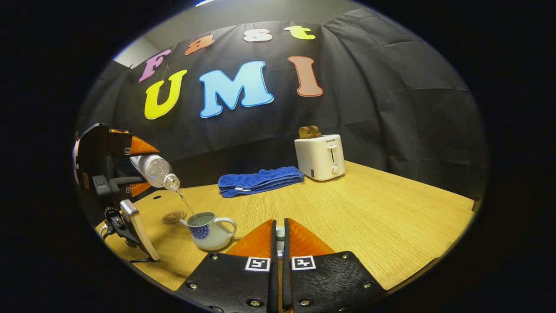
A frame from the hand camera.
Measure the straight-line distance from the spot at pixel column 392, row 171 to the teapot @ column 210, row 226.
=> around 29.9 in
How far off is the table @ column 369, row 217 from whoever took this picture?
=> around 7.9 in
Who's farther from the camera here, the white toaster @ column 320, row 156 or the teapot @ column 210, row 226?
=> the white toaster
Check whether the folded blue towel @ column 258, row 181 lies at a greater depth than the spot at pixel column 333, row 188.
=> yes
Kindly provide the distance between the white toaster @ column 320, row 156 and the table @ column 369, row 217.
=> around 11.1 in
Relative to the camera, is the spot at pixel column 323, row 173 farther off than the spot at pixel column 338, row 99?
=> no
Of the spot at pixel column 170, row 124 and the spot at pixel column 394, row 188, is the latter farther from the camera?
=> no
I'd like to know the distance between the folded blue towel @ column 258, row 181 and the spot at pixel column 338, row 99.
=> around 26.2 in
